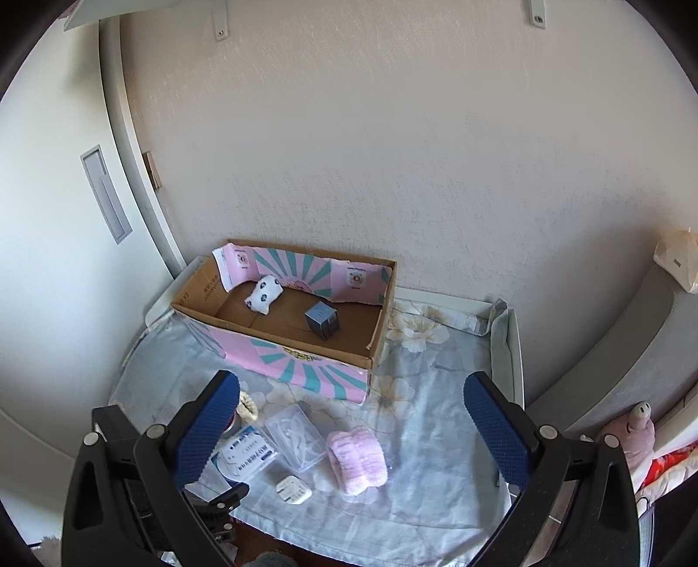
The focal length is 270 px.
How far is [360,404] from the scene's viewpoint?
0.302 metres

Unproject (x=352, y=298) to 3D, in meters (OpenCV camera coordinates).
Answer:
(0.004, 0.011, 0.416)

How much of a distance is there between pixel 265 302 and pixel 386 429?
0.263 meters

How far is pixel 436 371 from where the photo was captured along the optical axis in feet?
1.048

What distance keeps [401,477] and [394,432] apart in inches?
2.20

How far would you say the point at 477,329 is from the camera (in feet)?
1.150

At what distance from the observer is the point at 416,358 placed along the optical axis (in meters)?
0.336

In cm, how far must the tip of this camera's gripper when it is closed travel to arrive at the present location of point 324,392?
21.0

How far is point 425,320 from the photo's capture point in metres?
0.376

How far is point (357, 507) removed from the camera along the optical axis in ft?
0.699

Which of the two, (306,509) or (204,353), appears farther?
(204,353)

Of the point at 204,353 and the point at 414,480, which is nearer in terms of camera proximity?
the point at 414,480

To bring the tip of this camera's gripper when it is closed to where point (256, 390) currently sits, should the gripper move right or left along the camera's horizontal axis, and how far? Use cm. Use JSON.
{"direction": "left", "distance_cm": 12.8}

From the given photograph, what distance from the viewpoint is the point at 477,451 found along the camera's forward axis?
0.793 ft

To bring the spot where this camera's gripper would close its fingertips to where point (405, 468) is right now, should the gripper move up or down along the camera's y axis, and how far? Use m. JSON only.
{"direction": "down", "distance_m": 0.155}

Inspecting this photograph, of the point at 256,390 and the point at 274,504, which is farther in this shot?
the point at 256,390

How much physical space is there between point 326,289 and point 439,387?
223 millimetres

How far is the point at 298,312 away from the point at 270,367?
11.1cm

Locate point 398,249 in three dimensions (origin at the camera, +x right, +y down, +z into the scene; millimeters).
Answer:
(66, -58, 358)

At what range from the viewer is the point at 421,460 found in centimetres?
24.5

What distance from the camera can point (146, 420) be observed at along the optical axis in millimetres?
290

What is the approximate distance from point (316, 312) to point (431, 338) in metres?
0.164

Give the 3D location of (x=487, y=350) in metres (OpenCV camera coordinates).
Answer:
(0.189, 0.080, 0.330)

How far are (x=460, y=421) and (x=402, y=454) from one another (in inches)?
3.16

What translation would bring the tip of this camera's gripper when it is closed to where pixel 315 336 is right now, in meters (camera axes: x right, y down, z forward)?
(-0.051, 0.028, 0.251)
